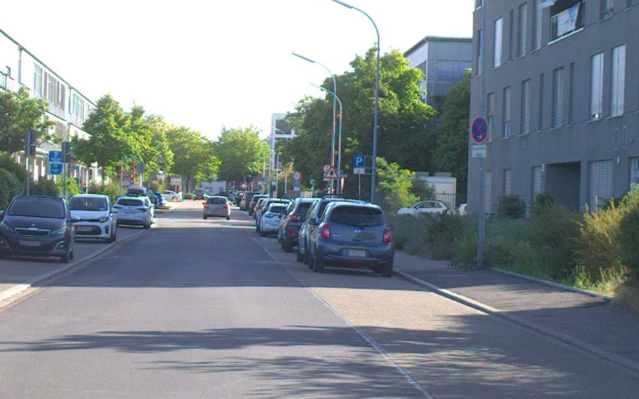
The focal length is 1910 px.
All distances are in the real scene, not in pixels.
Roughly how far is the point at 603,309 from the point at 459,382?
11844 millimetres

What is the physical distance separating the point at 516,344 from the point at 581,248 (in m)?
16.9

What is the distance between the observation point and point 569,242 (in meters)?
39.8

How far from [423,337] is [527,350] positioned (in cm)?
148

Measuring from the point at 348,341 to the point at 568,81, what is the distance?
200 feet

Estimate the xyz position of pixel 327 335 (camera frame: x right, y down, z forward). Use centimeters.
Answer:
(9, 149, 2100)

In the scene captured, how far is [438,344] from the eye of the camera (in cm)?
2057

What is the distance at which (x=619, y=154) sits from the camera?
227ft

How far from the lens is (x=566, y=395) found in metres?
15.7

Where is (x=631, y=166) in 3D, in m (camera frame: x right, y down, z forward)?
(10.90, -1.15, 67.19)

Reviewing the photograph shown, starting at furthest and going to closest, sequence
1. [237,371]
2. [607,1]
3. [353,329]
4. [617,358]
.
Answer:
[607,1], [353,329], [617,358], [237,371]

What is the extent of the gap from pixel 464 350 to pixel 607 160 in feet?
173

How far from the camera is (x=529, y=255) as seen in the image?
4209 cm

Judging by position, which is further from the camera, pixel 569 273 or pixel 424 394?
pixel 569 273

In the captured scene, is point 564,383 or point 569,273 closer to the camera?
point 564,383

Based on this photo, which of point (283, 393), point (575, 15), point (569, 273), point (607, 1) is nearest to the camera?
point (283, 393)

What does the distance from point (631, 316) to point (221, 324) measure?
22.7 ft

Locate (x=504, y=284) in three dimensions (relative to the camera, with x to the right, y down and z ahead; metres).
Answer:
(3.39, 1.55, 35.28)

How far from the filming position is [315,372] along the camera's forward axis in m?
16.7

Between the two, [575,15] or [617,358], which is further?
[575,15]

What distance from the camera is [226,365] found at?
56.2 feet

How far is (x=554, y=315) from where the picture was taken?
26853 mm

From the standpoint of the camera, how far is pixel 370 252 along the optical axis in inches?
1565
